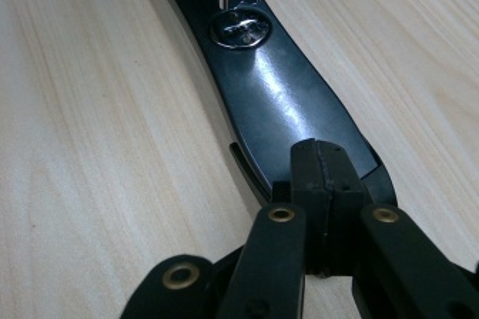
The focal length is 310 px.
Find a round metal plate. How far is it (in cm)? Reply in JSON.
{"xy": [237, 27], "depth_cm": 13.6}
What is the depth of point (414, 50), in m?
0.168
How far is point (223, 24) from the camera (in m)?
0.136
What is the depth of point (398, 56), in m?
0.164
